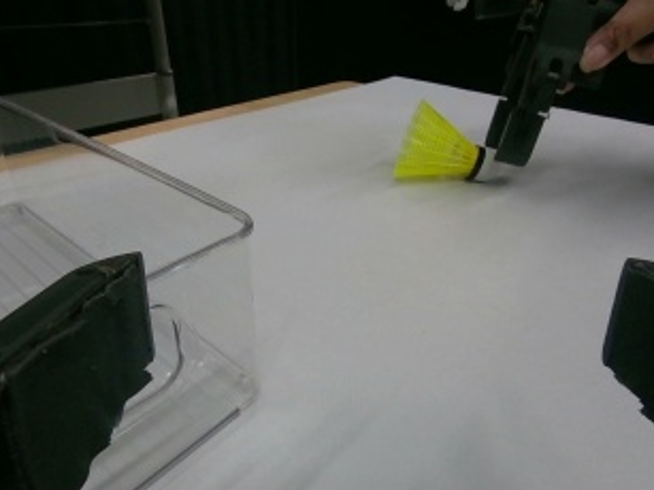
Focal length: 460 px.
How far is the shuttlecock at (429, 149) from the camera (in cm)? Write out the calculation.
True size: about 6.4 cm
Edge pixels: (404, 137), (473, 171)
Apparent size = sqrt((473 - 404)^2 + (171 - 137)^2) = 77 px
Depth = focal length * true size / apparent size = 460 * 6.4 / 77 = 38.2 cm
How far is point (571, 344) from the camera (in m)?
0.222
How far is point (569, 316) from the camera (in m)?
0.239
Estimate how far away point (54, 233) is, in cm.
29.0
